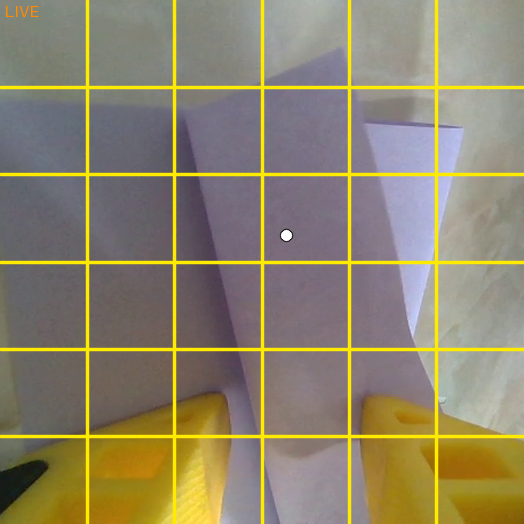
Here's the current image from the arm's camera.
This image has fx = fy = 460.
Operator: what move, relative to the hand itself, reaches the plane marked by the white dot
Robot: The end effector reaches the plane marked by the white dot with its fingertips after moving 0.001 metres left, 0.041 metres up and 0.001 metres back.
